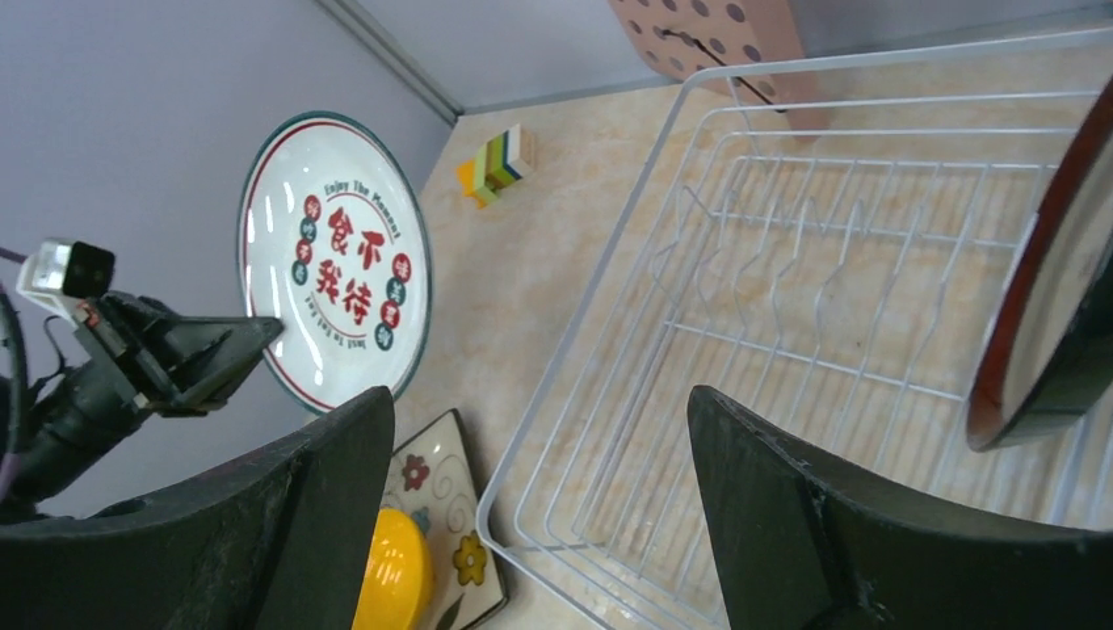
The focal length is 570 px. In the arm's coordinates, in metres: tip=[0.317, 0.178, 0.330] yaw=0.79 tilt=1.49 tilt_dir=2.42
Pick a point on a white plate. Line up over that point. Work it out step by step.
White plate: at (334, 242)
Going straight down, the gripper lands at: (820, 578)
Gap right in the picture ≈ -0.201 m
Gap up in the picture ≈ 0.188 m
Picture right, in the arm's axes = (cos(yaw), sin(yaw)) = (cos(0.79), sin(0.79)) = (0.704, 0.710)
Picture up, in the arm's axes = (-sin(yaw), cos(yaw)) = (-0.710, 0.704)
Move = gap right × picture right + gap up × picture up = -0.201 × (0.704, 0.710) + 0.188 × (-0.710, 0.704) = (-0.275, -0.010) m
Target = tip + move = (0.317, 0.178) + (-0.275, -0.010) = (0.042, 0.168) m
Distance to move = √((-0.275)² + (-0.010)²) = 0.275 m
Lined up to begin with (within 0.02 m)? 0.275 ≥ 0.02, so no
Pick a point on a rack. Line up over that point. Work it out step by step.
Rack: at (801, 276)
Going straight down, the gripper lands at: (820, 578)
Gap right in the picture ≈ 0.043 m (as if seen from straight overhead; perspective puts the point's pixel left of the landing spot)
Gap up in the picture ≈ 0.223 m
Picture right, in the arm's axes = (cos(yaw), sin(yaw)) = (cos(0.79), sin(0.79)) = (0.704, 0.710)
Picture up, in the arm's axes = (-sin(yaw), cos(yaw)) = (-0.710, 0.704)
Move = gap right × picture right + gap up × picture up = 0.043 × (0.704, 0.710) + 0.223 × (-0.710, 0.704) = (-0.128, 0.188) m
Target = tip + move = (0.317, 0.178) + (-0.128, 0.188) = (0.189, 0.366) m
Distance to move = √((-0.128)² + 0.188²) = 0.227 m
Lined up to begin with (within 0.02 m)? 0.227 ≥ 0.02, so no
